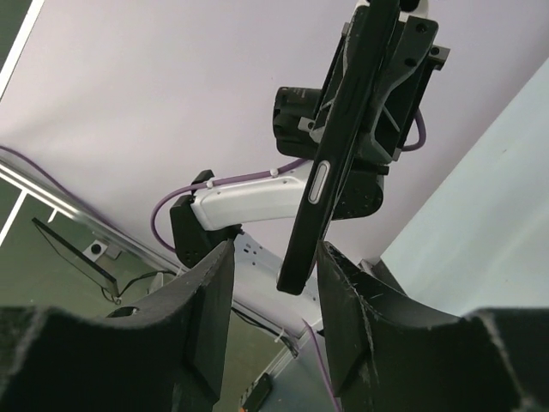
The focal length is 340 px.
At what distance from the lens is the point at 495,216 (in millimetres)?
560

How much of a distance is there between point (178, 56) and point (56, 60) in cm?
27.1

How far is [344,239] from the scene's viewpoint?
84.8 cm

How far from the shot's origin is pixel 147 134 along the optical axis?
0.777 meters

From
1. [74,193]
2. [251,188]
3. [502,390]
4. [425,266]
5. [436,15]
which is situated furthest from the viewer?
[74,193]

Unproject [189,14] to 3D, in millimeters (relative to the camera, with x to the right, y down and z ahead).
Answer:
(-188, -409, 702)

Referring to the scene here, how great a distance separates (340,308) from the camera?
92 millimetres

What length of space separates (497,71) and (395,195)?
13.73 inches

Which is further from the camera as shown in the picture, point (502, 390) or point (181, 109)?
point (181, 109)

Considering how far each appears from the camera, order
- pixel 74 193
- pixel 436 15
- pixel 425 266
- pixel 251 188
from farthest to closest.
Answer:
pixel 74 193, pixel 436 15, pixel 425 266, pixel 251 188

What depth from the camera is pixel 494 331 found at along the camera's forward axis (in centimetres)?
3.3

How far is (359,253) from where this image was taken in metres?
0.859

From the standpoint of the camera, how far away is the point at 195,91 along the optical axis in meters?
0.749

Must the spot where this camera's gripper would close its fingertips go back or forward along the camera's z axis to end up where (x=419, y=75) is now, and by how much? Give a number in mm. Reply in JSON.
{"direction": "forward", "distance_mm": 84}

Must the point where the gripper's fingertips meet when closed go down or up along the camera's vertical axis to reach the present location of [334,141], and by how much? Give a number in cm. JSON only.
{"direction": "up", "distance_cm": 4.9}

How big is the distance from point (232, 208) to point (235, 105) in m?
0.408

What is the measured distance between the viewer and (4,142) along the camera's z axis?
2.575ft

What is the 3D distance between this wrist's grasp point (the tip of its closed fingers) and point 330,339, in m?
0.052

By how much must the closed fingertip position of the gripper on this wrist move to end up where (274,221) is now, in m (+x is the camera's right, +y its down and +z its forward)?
(-0.009, 0.015, 0.674)

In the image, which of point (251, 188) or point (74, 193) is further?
point (74, 193)

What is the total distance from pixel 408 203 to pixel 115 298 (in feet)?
2.681

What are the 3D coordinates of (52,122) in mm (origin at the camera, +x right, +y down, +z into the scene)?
(-523, -199, 769)

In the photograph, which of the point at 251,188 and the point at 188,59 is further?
the point at 188,59

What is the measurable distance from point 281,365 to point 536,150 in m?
0.774

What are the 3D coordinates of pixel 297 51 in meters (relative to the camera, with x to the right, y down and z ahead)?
(0.041, -0.341, 0.727)

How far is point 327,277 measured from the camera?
116mm

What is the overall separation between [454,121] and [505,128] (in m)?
0.115
